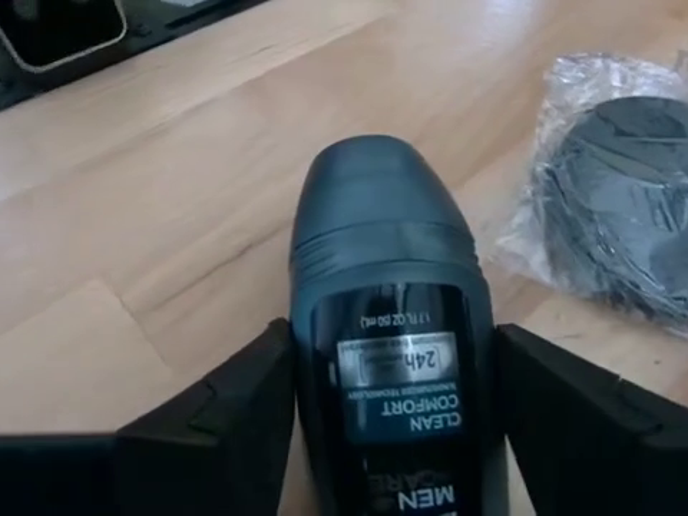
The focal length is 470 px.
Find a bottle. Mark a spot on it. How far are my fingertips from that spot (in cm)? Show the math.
Where the fingertips would meet: at (390, 343), depth ≈ 10.9 cm
Bottle: at (390, 303), depth ≈ 9.0 cm
Ahead = object depth - fingertip depth = 9.0 - 10.9 = -1.9 cm
Right of the fingertips ≈ -0.2 cm
Down from the fingertips ≈ -1.1 cm
Straight-line distance = √(ahead² + right² + down²) = √((-1.9)² + (-0.2)² + (-1.1)²) = 2.2 cm
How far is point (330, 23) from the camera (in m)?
0.22
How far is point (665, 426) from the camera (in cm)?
6.0
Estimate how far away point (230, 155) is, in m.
0.17
